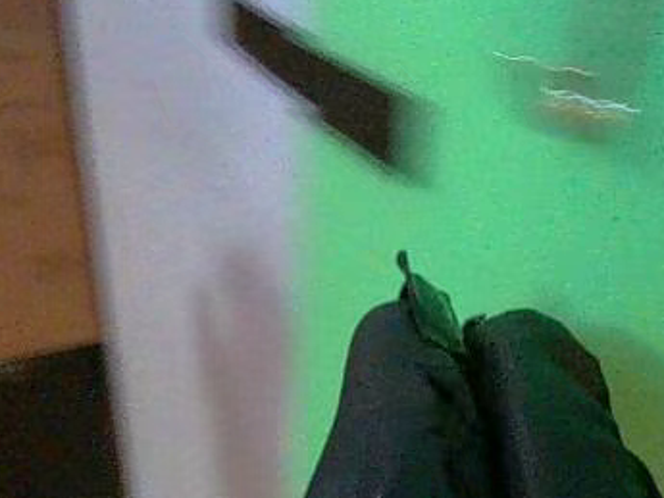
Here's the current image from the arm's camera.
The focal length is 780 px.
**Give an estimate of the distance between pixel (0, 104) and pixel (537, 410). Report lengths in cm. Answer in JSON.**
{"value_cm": 44.9}

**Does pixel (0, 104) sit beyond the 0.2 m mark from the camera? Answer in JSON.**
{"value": true}

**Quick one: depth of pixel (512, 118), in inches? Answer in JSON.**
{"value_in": 4.6}

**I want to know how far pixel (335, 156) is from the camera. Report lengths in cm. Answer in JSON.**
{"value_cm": 18.1}

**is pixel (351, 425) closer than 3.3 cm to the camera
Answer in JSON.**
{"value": false}

